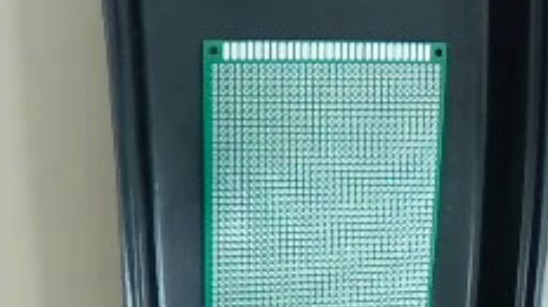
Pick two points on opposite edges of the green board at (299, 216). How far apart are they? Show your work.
Real size ≈ 7.8 cm
Endpoints: (206, 216), (435, 216)
Size in pixels = 435 − 206 = 229 px
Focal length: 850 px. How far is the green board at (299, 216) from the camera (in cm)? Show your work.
Distance from the camera = focal length × real size ÷ size in pixels = 850 × 7.8 ÷ 229 = 29.0 cm
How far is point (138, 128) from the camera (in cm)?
23.6
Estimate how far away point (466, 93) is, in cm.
26.2
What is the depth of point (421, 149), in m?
0.268
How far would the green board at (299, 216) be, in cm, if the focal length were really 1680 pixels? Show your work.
Distance from the camera = focal length × real size ÷ size in pixels = 1680 × 7.8 ÷ 229 = 57.2 cm
